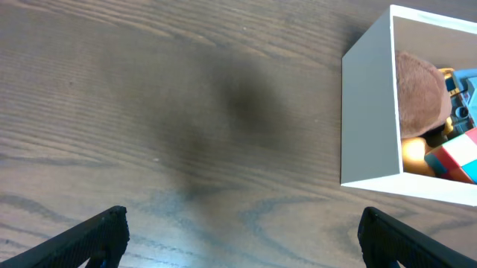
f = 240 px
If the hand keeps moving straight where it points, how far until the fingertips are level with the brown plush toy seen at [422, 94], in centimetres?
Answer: 17.5 cm
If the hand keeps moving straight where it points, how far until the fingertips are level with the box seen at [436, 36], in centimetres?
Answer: 23.7 cm
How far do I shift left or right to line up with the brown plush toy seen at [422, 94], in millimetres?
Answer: Right 192 mm
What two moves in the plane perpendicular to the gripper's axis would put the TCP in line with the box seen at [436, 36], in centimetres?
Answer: Right 23.2 cm, then up 5.1 cm
